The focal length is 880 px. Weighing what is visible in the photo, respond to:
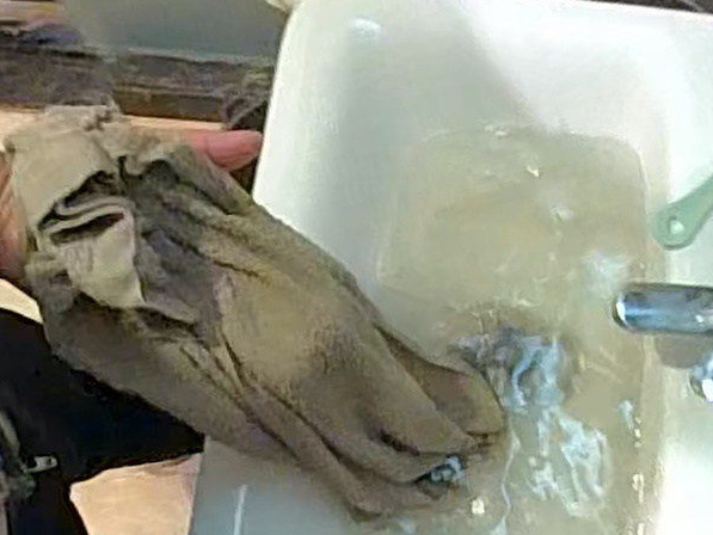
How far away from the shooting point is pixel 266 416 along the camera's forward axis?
0.489 meters

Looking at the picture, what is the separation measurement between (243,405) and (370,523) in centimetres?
17.8

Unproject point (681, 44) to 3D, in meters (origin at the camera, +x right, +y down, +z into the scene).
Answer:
(0.249, -0.171, 0.661)

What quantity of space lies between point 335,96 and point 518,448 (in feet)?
1.015

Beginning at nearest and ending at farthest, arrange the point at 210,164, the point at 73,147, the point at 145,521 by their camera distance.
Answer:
the point at 73,147
the point at 210,164
the point at 145,521

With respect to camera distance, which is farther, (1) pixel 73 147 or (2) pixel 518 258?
(2) pixel 518 258

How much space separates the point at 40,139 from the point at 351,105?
1.035ft

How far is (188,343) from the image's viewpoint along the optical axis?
1.522 ft

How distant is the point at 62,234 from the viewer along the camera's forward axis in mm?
434

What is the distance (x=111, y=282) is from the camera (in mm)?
431

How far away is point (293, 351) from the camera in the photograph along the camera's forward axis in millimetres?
478

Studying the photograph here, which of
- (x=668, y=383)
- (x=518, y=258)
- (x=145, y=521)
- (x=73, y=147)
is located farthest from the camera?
(x=145, y=521)

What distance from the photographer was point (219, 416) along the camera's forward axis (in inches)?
18.55

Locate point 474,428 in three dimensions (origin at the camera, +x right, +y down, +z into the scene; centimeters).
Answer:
(8.4, 11.4, 62.0)

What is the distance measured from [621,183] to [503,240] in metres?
0.103

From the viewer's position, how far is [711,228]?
0.626 meters

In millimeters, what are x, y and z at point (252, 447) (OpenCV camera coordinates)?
(-58, 101, 503)

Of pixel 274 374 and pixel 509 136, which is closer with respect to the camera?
pixel 274 374

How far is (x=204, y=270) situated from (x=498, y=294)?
0.901ft

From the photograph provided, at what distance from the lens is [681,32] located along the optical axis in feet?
2.171

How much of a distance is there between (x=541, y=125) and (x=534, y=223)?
8.0 centimetres

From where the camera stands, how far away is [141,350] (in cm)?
46.1

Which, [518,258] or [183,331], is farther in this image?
[518,258]
